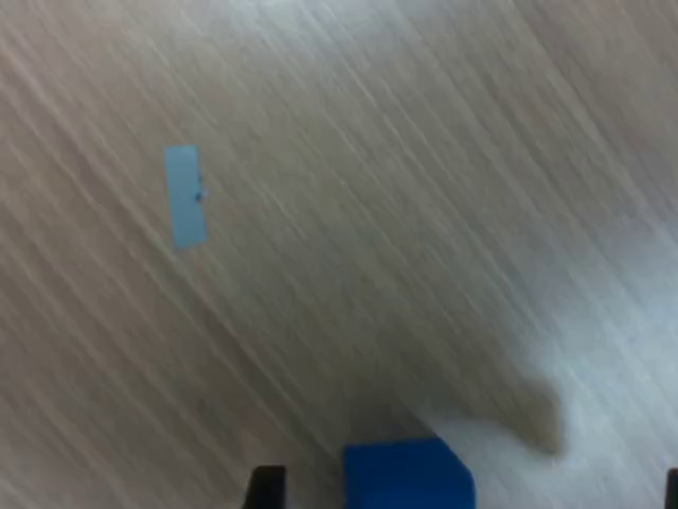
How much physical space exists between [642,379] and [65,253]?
149mm

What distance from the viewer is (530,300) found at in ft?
0.549

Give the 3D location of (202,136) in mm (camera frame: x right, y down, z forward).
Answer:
(-32, -28, 153)

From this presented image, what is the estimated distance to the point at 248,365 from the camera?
6.22 inches

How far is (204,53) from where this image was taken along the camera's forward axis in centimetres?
15.1

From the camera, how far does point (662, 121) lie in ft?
0.554

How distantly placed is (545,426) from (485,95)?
3.41 inches

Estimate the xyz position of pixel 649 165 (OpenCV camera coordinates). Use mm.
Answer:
(81, -23, 169)

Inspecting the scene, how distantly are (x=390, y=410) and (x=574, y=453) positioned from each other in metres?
0.051

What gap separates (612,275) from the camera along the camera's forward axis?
0.558ft

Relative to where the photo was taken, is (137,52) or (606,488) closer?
(137,52)

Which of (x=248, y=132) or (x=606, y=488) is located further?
(x=606, y=488)

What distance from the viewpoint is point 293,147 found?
0.511 ft

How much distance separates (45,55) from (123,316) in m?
0.061

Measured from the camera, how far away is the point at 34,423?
0.499 ft

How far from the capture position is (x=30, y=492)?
0.502 feet

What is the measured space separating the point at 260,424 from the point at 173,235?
5.1 cm

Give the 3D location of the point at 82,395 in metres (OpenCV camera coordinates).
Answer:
(-0.060, 0.032, 0.153)

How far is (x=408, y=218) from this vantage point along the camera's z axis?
16.1 centimetres
